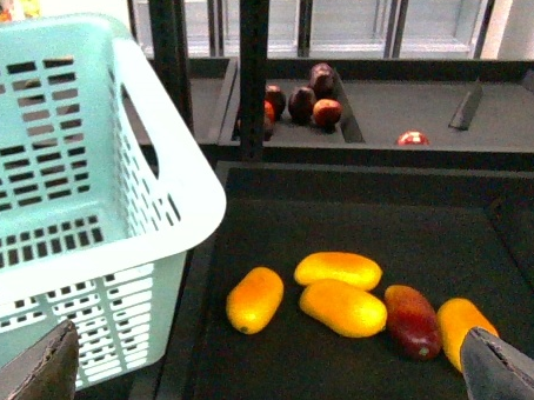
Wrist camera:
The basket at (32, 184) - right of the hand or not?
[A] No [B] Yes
[A]
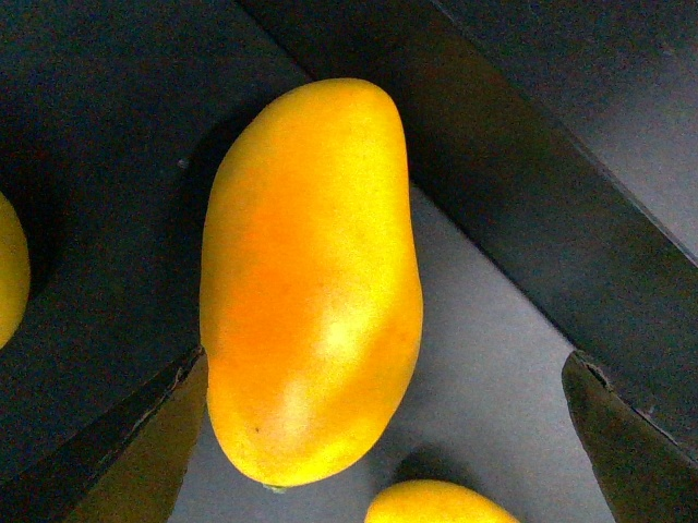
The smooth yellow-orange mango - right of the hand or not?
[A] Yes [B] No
[B]
